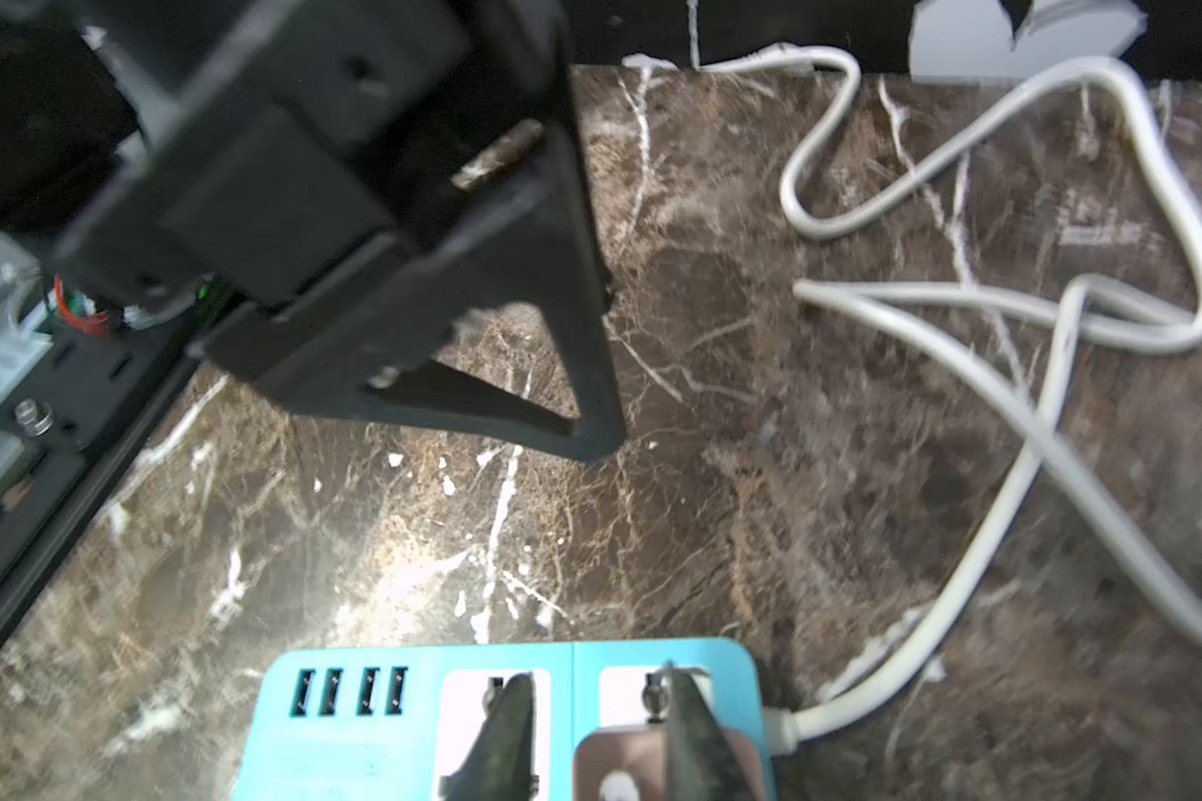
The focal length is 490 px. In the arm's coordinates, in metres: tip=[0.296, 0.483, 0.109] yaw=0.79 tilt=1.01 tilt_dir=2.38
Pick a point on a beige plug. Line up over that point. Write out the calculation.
Beige plug: pixel (624, 754)
Spot straight below the gripper: (601, 710)
Offset right in the picture ≈ 0.006 m
Offset up in the picture ≈ -0.009 m
Picture right, in the arm's axes = (cos(yaw), sin(yaw)) = (cos(0.79), sin(0.79)) = (0.704, 0.710)
Picture up, in the arm's axes = (-sin(yaw), cos(yaw)) = (-0.710, 0.704)
Move = offset right * picture right + offset up * picture up = 0.006 * (0.704, 0.710) + (-0.009) * (-0.710, 0.704) = (0.011, -0.002) m
New position = tip + move = (0.296, 0.483) + (0.011, -0.002) = (0.307, 0.481) m
Distance to move = sqrt(0.011^2 + (-0.002)^2) = 0.011 m
Lined up before the move (within 0.02 m)? 0.011 < 0.02, so yes
